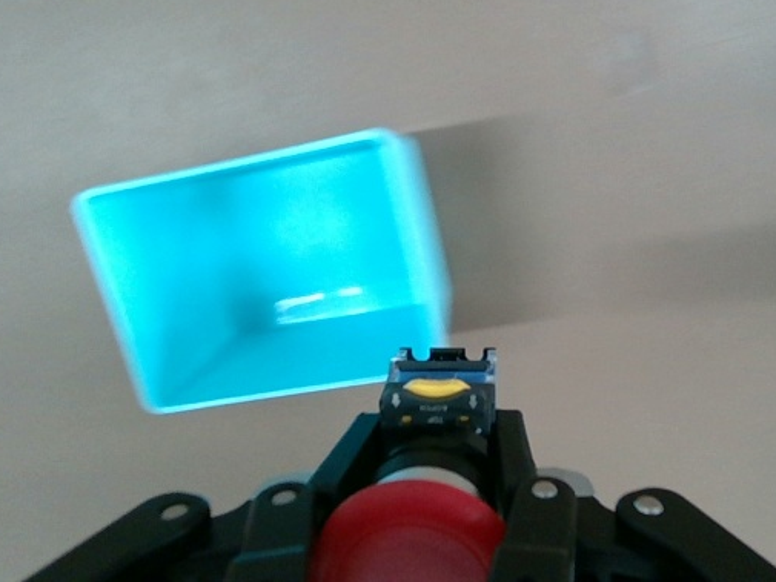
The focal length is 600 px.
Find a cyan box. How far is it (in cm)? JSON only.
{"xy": [209, 291], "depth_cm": 33.1}
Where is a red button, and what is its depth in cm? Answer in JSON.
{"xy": [406, 539], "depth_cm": 10.4}
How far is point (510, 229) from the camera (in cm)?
31.2
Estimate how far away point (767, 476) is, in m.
0.330
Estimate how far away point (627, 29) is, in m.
0.284
